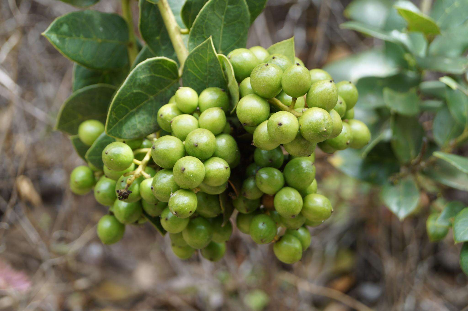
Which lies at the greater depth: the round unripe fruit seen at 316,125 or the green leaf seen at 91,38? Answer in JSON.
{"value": "green leaf"}
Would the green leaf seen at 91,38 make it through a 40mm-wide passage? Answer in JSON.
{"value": true}
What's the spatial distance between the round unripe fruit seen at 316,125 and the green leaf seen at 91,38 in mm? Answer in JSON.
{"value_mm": 96}
